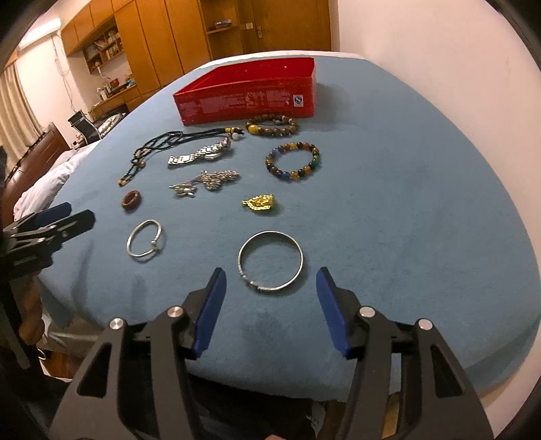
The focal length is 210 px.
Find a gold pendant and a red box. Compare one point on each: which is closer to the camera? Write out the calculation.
Gold pendant: at (259, 202), depth ≈ 18.8 cm
Red box: at (250, 96), depth ≈ 28.3 cm
Comparison: 18.8 < 28.3
Closer: gold pendant
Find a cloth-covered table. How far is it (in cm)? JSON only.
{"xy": [405, 202], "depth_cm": 17.4}
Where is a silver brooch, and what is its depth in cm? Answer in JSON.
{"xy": [204, 180], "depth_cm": 21.8}
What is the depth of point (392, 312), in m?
0.119
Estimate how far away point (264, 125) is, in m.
0.288
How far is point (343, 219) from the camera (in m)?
0.172
